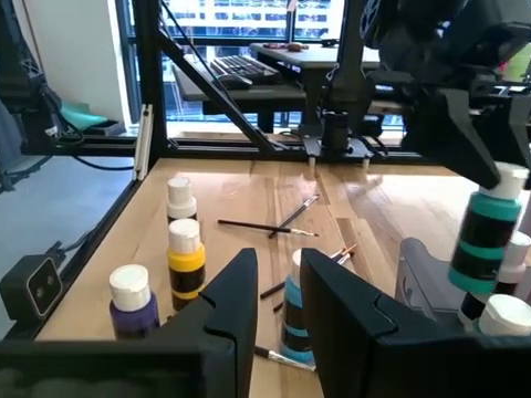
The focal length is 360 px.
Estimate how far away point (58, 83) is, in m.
3.524
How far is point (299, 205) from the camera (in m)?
0.562
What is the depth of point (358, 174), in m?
0.674
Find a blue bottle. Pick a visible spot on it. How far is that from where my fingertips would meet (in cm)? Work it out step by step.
Where the fingertips would meet: pixel (283, 260), depth: about 10.9 cm
Blue bottle: pixel (493, 208), depth: about 25.4 cm
Ahead = object depth - fingertip depth = 25.4 - 10.9 = 14.5 cm
Right of the fingertips: about 16.5 cm
Down from the fingertips: about -1.2 cm
Straight-line distance = sqrt(ahead^2 + right^2 + down^2) = sqrt(14.5^2 + 16.5^2 + (-1.2)^2) = 22.0 cm
